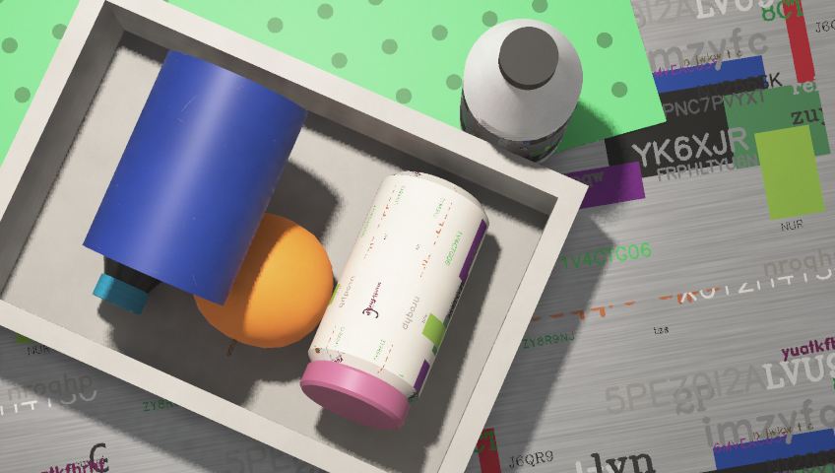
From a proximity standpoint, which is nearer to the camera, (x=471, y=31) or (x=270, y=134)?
(x=270, y=134)

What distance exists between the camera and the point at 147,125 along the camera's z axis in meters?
0.986

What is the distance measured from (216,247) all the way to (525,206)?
0.221 meters

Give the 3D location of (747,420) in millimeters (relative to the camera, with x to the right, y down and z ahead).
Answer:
(192, 107, 1112)

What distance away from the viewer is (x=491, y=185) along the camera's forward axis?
43.63 inches

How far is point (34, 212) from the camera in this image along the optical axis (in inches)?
43.86

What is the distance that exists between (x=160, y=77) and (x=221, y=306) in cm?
13.4

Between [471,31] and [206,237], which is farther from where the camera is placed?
[471,31]

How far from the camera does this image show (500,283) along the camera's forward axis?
1.117 metres

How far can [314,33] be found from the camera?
113.9cm

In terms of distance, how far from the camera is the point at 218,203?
0.976m

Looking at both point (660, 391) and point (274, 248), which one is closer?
point (274, 248)

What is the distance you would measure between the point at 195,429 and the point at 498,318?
0.615ft

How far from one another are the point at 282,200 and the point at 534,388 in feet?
0.604

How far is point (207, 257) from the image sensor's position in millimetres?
978

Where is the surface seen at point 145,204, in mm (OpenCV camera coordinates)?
(-138, -16, 972)

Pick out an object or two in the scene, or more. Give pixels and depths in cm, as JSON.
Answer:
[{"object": "mug", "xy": [196, 176], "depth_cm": 97.1}]

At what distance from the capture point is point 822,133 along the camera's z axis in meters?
1.134
